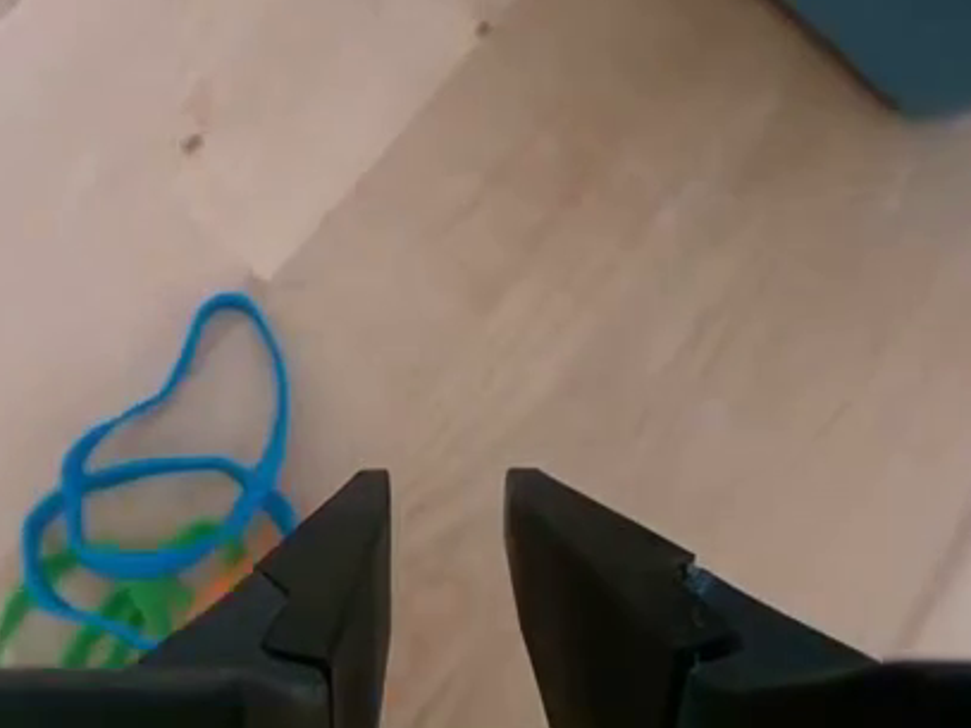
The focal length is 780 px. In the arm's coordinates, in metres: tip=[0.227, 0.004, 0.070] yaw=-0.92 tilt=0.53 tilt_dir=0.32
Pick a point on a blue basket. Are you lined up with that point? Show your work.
Blue basket: at (965, 22)
Going straight down, the gripper lands at: (355, 508)
Gap right in the picture ≈ 0.141 m
Gap up in the picture ≈ 0.115 m
Picture right, in the arm's axes = (cos(yaw), sin(yaw)) = (cos(-0.92), sin(-0.92)) = (0.606, -0.796)
Picture up, in the arm's axes = (-sin(yaw), cos(yaw)) = (0.796, 0.606)
Move = gap right × picture right + gap up × picture up = 0.141 × (0.606, -0.796) + 0.115 × (0.796, 0.606) = (0.177, -0.043) m
New position = tip + move = (0.227, 0.004) + (0.177, -0.043) = (0.404, -0.039) m
Distance to move = √(0.177² + (-0.043)²) = 0.182 m
Lined up (within 0.02 m)? 0.182 ≥ 0.02, so no
